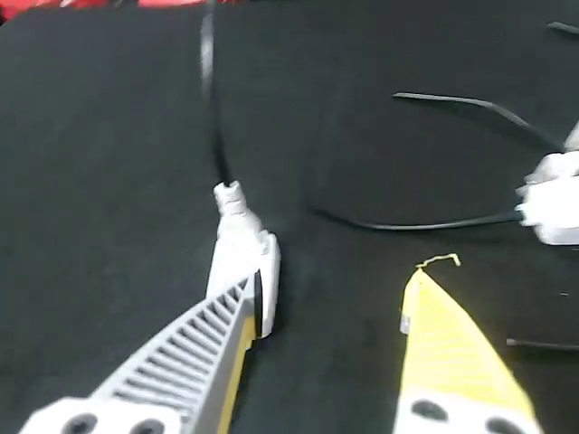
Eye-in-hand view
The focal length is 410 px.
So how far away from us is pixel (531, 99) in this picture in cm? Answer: Around 26.7cm.
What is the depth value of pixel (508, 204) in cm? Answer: 22.1cm or so.
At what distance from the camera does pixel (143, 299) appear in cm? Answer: I'd say 21.3cm.
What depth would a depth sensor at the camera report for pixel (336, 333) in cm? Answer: Its depth is about 19.0cm.
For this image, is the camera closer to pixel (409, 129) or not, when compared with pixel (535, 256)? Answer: No
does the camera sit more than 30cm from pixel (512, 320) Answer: No
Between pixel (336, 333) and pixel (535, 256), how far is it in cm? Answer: Around 10.5cm, point to point.
